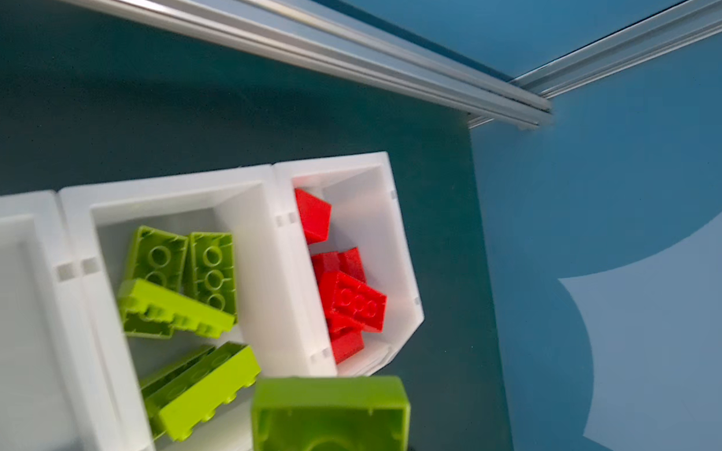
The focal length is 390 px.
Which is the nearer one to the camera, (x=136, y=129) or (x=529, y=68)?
(x=136, y=129)

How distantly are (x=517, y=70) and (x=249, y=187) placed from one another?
0.49 meters

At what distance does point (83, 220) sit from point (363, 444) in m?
0.16

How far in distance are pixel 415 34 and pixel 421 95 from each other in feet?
0.25

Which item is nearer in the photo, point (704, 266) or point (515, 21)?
point (515, 21)

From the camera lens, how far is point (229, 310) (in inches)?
10.29

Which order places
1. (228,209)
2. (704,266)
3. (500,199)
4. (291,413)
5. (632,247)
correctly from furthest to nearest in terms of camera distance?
(500,199) → (632,247) → (704,266) → (228,209) → (291,413)

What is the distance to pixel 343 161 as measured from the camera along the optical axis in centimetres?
29.9

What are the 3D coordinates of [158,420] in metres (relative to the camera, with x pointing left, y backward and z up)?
(0.113, -0.206, -0.101)

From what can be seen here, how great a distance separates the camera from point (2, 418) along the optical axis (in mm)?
190

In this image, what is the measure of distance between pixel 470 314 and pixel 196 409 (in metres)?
0.40

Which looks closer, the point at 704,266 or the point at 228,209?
the point at 228,209

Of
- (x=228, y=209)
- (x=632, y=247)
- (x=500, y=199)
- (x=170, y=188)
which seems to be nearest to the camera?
(x=170, y=188)

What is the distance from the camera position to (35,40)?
21.7cm

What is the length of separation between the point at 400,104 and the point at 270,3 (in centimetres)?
22.7

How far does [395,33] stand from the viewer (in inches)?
16.61

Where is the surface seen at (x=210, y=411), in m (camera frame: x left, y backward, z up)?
(0.090, -0.223, -0.104)

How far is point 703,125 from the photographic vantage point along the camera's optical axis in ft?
1.62

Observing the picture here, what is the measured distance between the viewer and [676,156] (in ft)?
1.68

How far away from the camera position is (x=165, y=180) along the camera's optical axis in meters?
0.20

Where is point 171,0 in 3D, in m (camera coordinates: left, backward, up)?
(0.113, -0.221, 0.125)

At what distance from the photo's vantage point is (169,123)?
270 mm

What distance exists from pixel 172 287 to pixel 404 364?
27.6 centimetres
